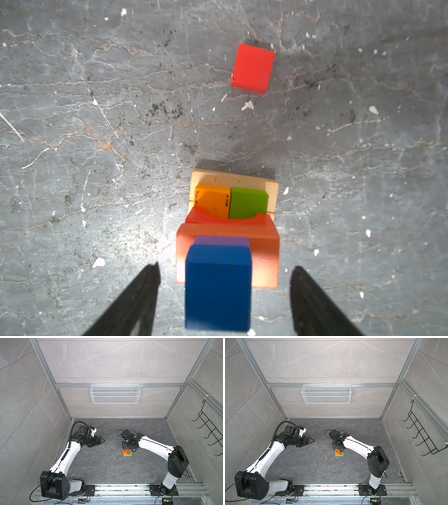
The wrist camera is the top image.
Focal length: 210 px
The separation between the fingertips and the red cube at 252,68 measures 14.1cm.
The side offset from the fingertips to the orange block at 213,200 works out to 0.7cm to the left.
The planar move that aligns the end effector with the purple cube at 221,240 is 0.0cm to the left and 0.1cm up.
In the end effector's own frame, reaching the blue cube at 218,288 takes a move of 0.1cm to the left, 0.0cm down and 0.5cm back.
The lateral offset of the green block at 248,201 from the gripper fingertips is 2.1cm to the right.
